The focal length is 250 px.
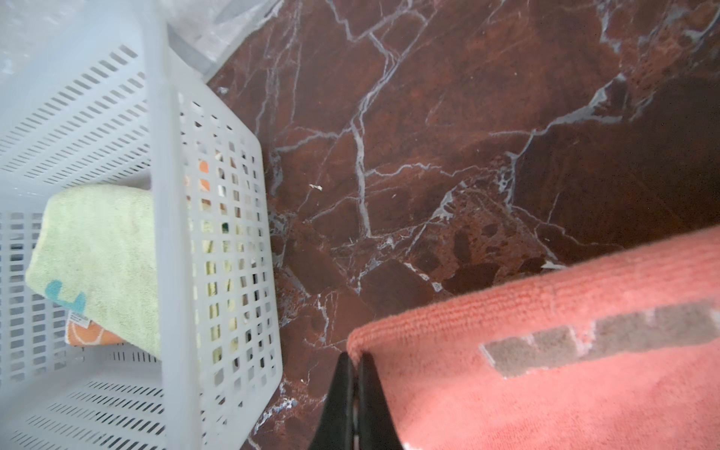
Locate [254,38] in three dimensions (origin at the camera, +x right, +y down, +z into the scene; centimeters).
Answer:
(-9.5, -15.9, 23.1)

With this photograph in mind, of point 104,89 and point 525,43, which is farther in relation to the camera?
point 104,89

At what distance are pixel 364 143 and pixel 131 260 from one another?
0.230 metres

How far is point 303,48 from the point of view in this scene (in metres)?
0.209

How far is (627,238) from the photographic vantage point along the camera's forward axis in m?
0.128

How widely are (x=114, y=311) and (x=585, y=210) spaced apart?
0.369 meters

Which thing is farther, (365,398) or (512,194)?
(512,194)

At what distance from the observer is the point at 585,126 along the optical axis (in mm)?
136

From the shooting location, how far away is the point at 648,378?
0.110 meters

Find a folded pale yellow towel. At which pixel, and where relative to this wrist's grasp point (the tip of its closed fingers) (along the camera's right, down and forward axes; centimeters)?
(97, 253), offset (-25.8, -2.3, 15.6)

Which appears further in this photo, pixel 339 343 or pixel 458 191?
pixel 339 343

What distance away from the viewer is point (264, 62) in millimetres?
226

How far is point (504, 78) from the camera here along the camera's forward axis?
0.497ft

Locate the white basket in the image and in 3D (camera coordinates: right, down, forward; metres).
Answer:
(229, 249), at (-0.077, 0.014, 0.151)

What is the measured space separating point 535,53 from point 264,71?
0.673ft

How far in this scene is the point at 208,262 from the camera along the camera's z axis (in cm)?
13.4

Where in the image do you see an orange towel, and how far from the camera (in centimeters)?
[83, 335], 26.9 centimeters

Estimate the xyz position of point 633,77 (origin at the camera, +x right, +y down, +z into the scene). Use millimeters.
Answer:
(140, -70, 129)

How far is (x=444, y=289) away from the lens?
16.0 centimetres

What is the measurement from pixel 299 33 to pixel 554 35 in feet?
0.593
